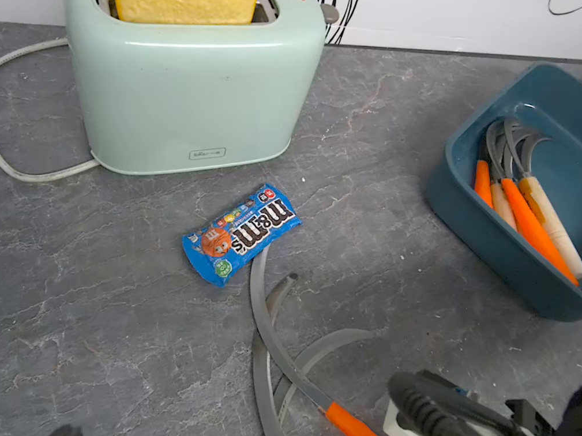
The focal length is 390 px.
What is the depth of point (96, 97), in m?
0.325
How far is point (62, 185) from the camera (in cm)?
39.5
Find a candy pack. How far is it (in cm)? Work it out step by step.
Location: (220, 248)
Edges: (193, 267), (291, 205)
Size in the image = √((291 − 193)² + (267 − 205)²) = 116 px
Physical size ≈ 12.4 cm
Depth = focal length × physical size ÷ size in the image = 390 × 12.4 ÷ 116 = 41.7 cm
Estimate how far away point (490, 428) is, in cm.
25.7
